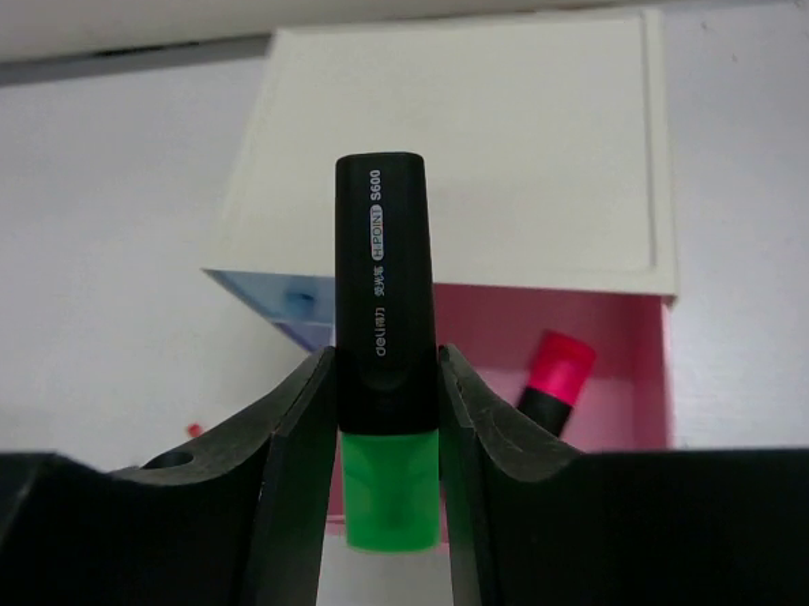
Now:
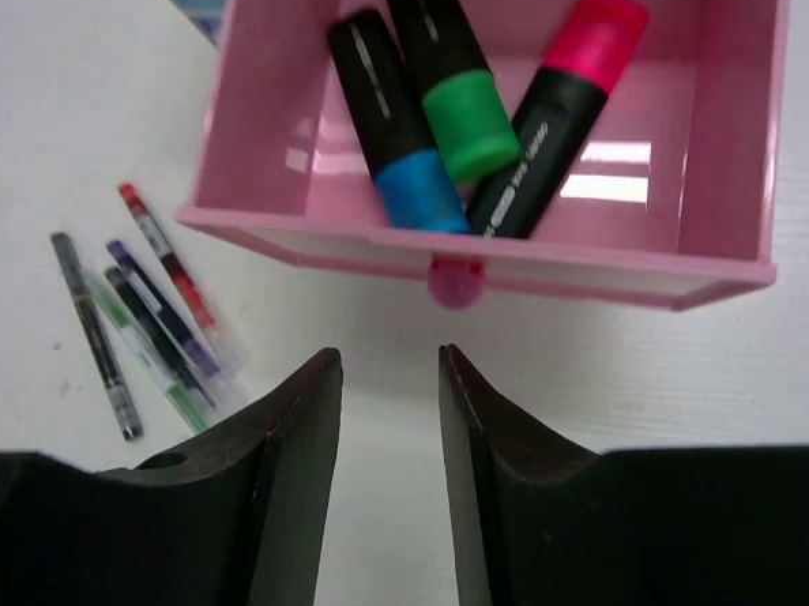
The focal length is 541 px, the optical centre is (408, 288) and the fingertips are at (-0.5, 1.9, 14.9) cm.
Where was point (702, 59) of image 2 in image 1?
[635, 382]
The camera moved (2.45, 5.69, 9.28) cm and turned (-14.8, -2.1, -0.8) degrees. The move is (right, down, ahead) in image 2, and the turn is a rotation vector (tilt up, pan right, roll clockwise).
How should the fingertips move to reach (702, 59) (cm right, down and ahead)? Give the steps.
Same point in image 1: (635, 382)
Lens distortion: small
Corrected for the turn = (635, 382) rotated by (14.8, 2.1, 0.8) degrees = (656, 245)
Shift in y = 245 - 59 = 186 px
Pixels from centre = 245 - 288 = -43 px
Depth = (focal length * move down - pixels from centre * move ahead) / shift = (541 * 5.69 - (-43) * 9.28) / 186 = (3078.29 - (-399.04)) / 186 = 3477.33 / 186 = 18.7 cm
Right of the camera ~ 10.3 cm
Down from the camera ~ -8.1 cm
Offset = (right, down, depth) - fingertips = (10.3, -8.1, 18.7) - (-0.5, 1.9, 14.9) = (10.8, -10.0, 3.8) cm
Is that point where the fingertips would close? no
